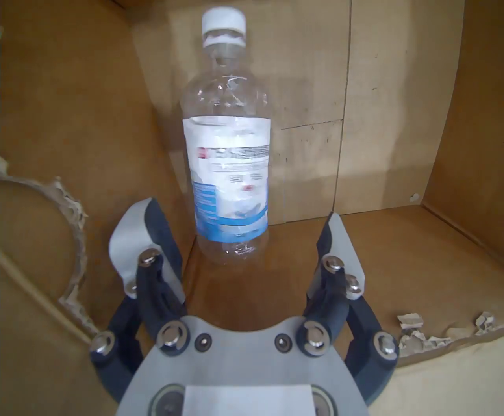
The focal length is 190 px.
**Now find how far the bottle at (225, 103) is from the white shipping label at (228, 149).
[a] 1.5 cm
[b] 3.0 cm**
b

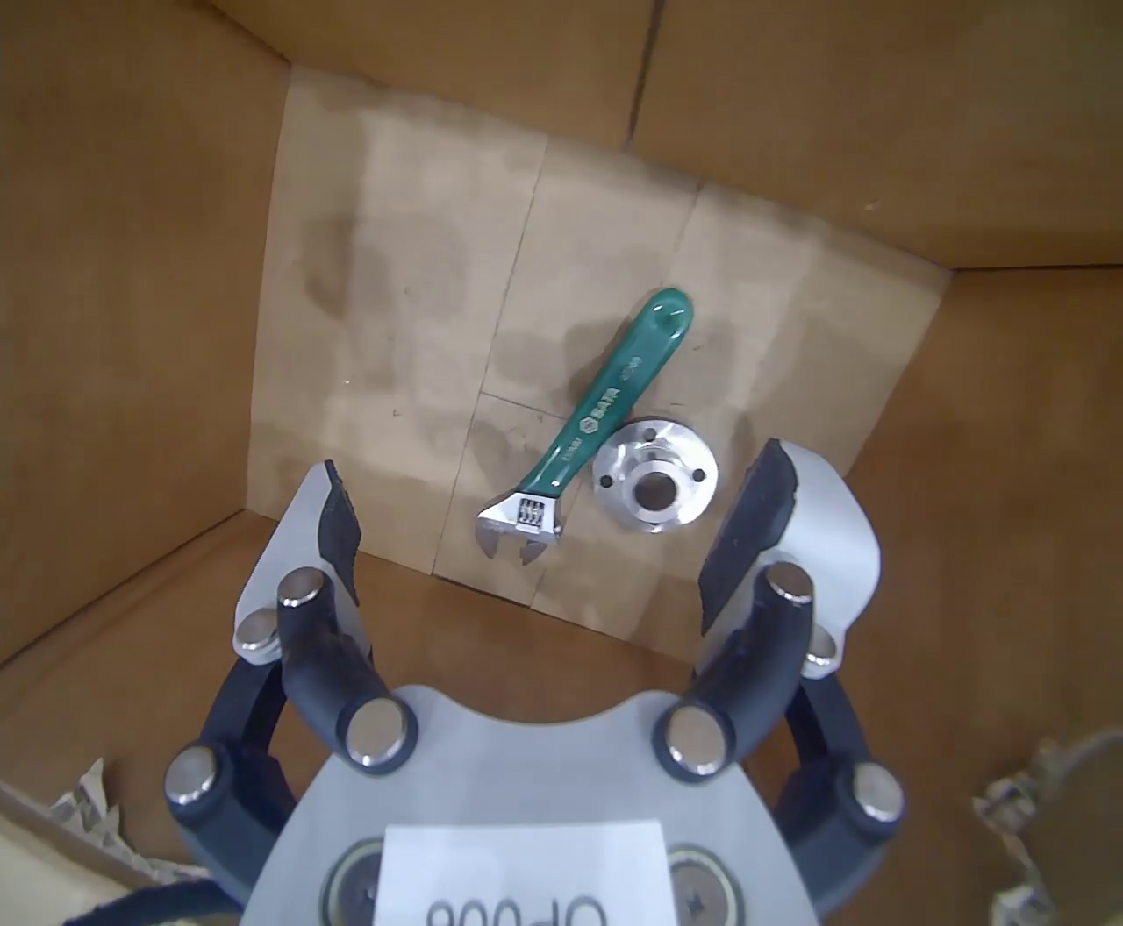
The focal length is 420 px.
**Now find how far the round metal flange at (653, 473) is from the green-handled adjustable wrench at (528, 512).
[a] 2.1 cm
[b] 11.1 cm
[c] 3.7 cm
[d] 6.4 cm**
d

